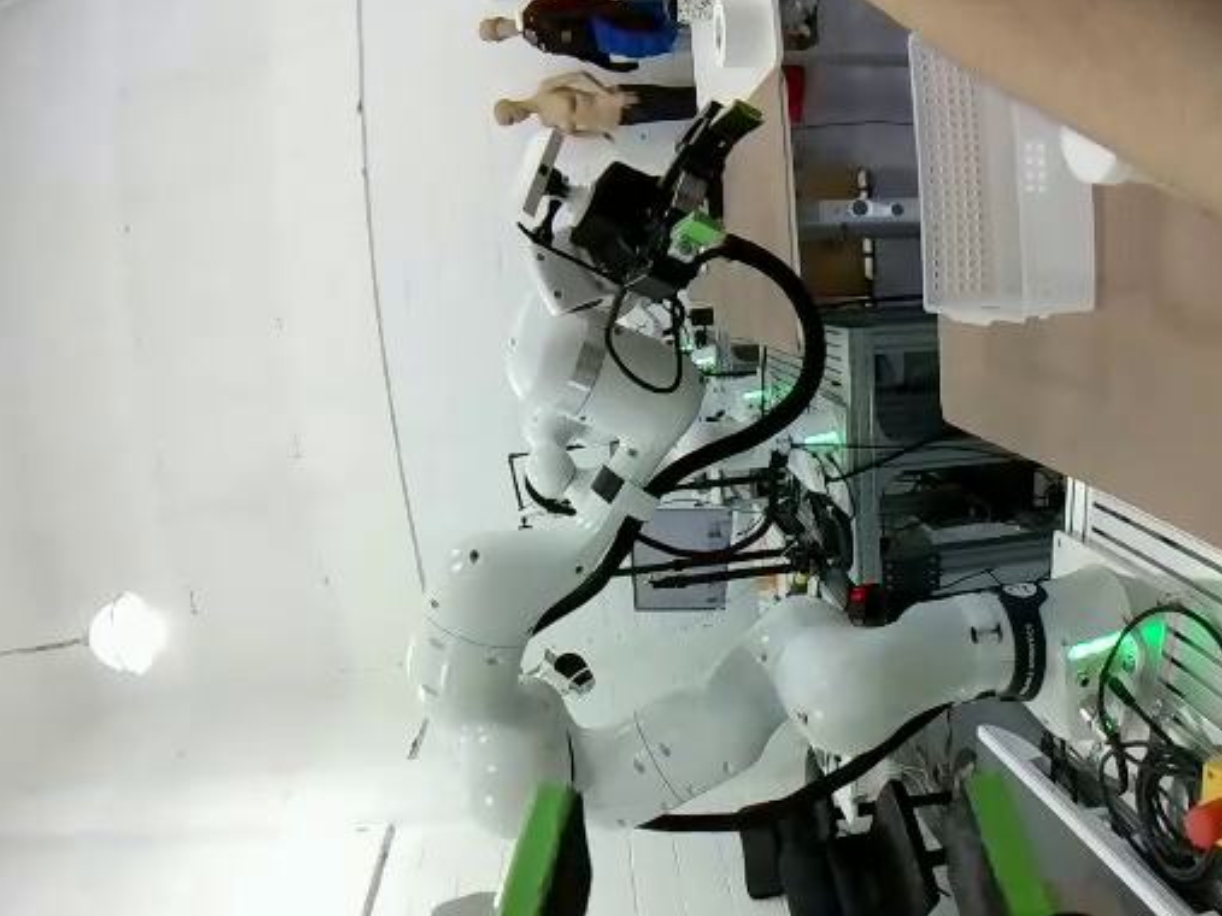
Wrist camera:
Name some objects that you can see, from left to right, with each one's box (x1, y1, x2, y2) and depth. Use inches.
- mannequin torso: [525, 72, 627, 135], 162.7 in
- white plastic basket: [909, 36, 1097, 323], 30.5 in

